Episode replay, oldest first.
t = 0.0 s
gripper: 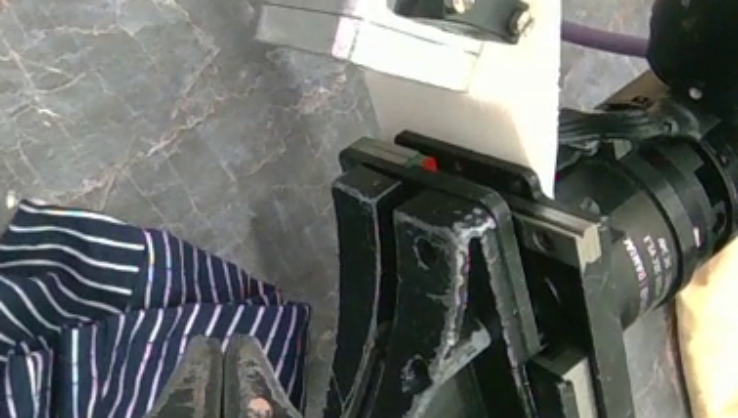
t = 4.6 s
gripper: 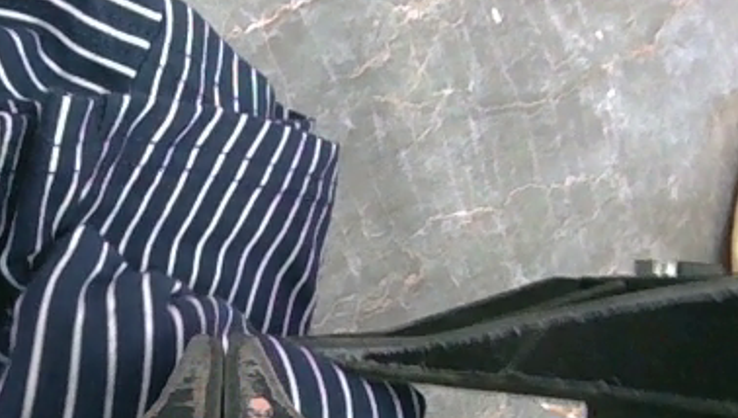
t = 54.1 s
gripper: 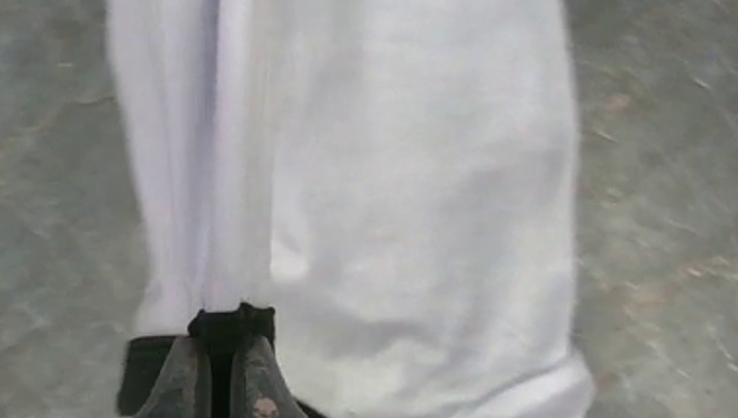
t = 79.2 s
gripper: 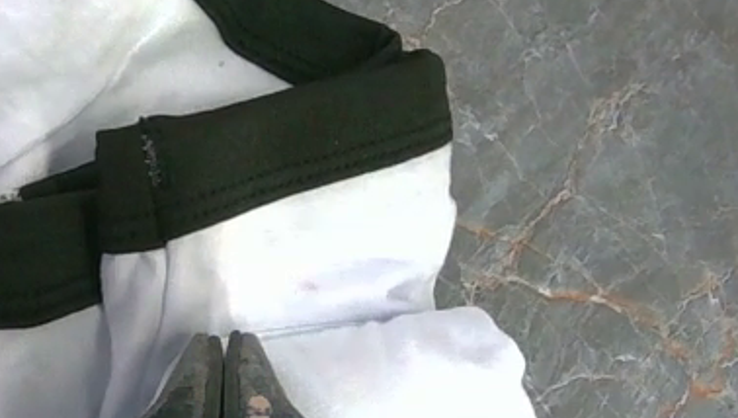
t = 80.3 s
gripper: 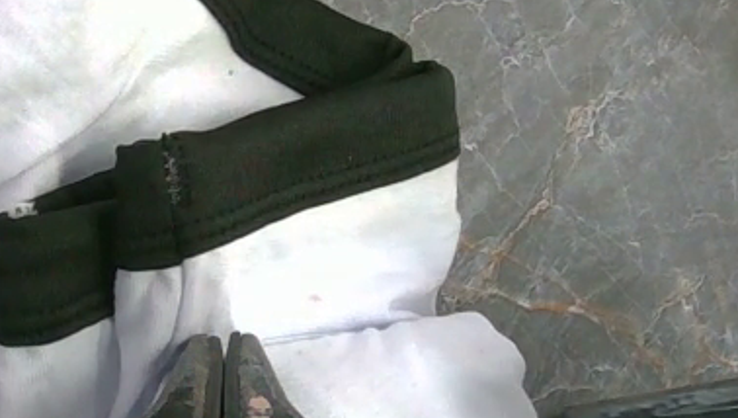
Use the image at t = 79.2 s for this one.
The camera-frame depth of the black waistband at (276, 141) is 5.8 inches.
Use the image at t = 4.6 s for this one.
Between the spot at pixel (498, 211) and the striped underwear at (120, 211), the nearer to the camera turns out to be the striped underwear at (120, 211).
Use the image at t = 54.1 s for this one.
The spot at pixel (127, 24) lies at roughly 8.7 inches from the camera.
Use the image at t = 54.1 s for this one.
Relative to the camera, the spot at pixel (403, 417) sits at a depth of 9.1 inches.
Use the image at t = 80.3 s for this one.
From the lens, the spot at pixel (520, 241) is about 8.7 inches away.
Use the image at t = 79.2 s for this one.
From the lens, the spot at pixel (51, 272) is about 5.0 inches away.
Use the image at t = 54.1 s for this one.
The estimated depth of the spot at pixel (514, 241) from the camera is 9.0 inches.
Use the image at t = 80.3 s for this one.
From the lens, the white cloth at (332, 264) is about 6.3 inches away.
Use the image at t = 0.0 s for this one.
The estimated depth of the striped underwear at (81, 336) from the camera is 9.1 inches.
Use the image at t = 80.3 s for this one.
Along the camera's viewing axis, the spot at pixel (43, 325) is 4.8 inches out.
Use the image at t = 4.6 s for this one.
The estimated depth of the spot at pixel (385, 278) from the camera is 9.9 inches.
